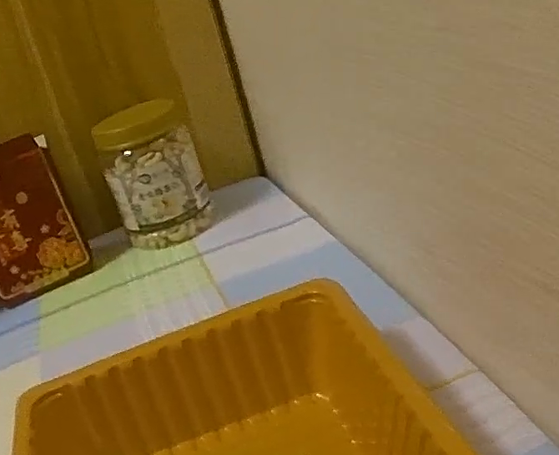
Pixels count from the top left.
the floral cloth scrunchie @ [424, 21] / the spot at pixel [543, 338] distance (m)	Not in this picture
